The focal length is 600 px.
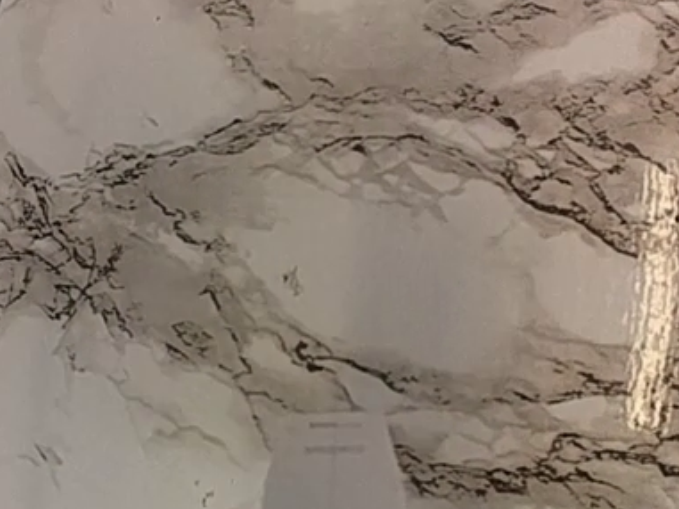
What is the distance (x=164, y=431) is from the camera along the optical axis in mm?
166

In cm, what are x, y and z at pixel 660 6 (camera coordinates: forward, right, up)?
(14.0, 8.6, 7.0)

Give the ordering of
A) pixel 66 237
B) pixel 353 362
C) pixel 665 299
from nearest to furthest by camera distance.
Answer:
pixel 665 299 < pixel 353 362 < pixel 66 237

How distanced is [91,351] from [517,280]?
13.1cm

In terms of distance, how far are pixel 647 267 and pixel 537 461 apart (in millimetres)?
54

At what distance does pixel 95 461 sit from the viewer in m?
0.174

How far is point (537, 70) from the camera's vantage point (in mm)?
148

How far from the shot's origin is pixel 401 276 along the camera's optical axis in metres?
0.151

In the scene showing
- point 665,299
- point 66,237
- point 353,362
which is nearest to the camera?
point 665,299

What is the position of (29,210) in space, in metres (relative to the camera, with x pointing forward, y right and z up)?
(0.201, -0.113, 0.018)

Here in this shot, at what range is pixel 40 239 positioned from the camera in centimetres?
19.7

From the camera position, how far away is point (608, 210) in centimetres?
13.7

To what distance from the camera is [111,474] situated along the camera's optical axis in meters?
0.171

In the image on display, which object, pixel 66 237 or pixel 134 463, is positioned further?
pixel 66 237

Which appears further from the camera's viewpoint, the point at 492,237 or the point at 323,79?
the point at 323,79

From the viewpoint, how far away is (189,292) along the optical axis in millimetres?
171

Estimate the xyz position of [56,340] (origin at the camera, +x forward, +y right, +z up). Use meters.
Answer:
(0.186, -0.096, -0.028)

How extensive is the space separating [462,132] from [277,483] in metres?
0.111

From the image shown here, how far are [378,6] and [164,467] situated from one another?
0.490 feet

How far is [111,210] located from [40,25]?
0.102 metres

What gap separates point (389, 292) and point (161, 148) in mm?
88

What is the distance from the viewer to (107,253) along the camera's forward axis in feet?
0.604

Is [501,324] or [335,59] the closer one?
[501,324]
